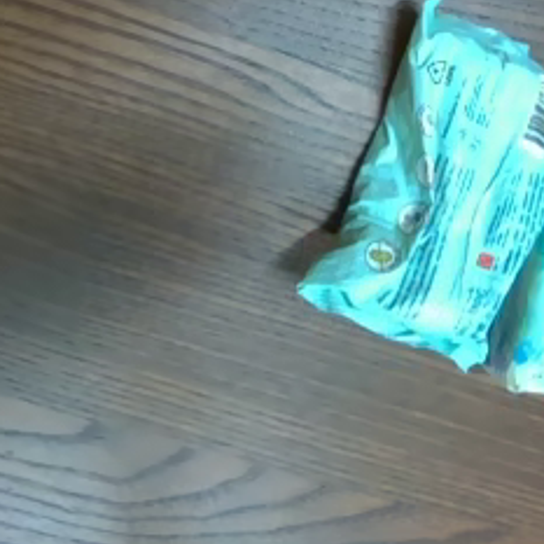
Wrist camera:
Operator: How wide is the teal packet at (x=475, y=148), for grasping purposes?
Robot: 6.9 cm
